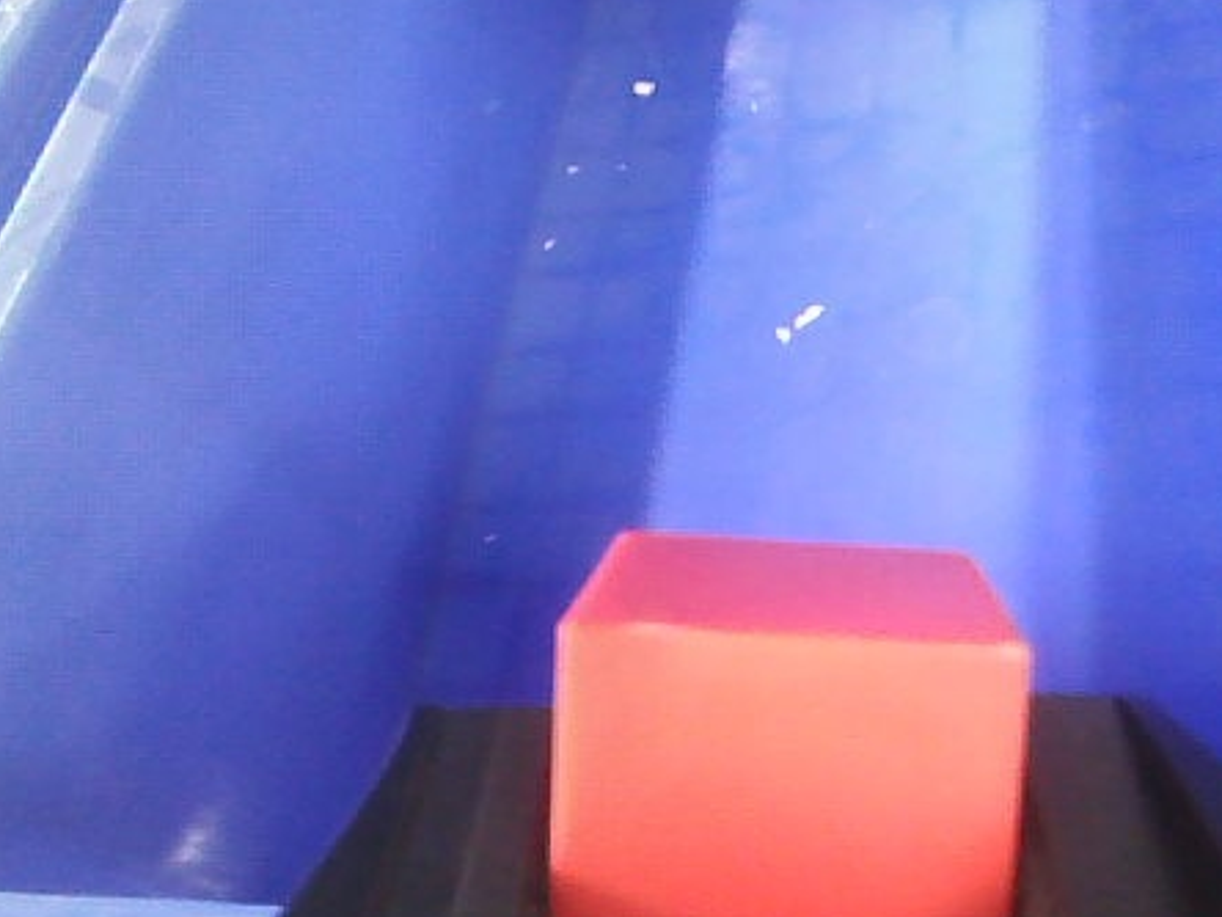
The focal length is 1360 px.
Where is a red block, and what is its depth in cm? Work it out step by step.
Location: (785, 808)
Opposite edges: (554, 795), (1018, 825)
Apparent size = √((1018 − 554)² + (825 − 795)²) = 465 px
True size ≈ 3.3 cm
Depth = focal length × true size ÷ apparent size = 1360 × 3.3 ÷ 465 = 9.7 cm
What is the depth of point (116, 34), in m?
0.330
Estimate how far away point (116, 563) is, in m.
0.306
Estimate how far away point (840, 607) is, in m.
0.102
